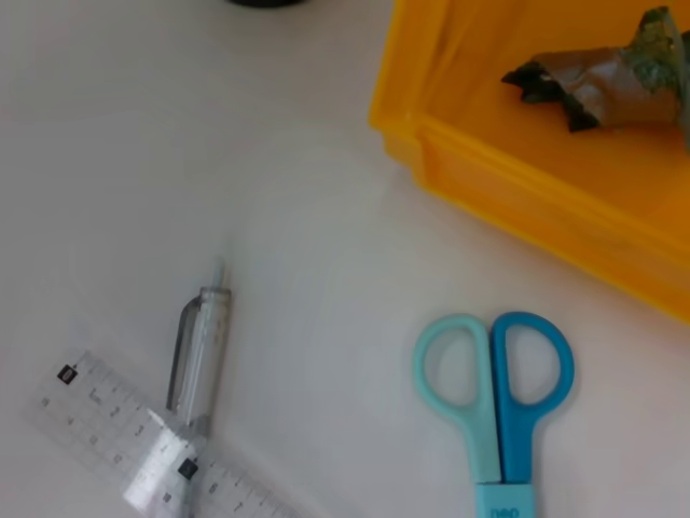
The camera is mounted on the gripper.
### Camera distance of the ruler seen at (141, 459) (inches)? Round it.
about 9 in

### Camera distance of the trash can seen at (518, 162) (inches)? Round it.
about 7 in

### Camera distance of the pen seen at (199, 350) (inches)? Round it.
about 9 in

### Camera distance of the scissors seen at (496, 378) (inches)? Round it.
about 9 in

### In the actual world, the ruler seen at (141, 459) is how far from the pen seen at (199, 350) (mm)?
about 39 mm

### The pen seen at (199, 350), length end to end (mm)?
about 48 mm

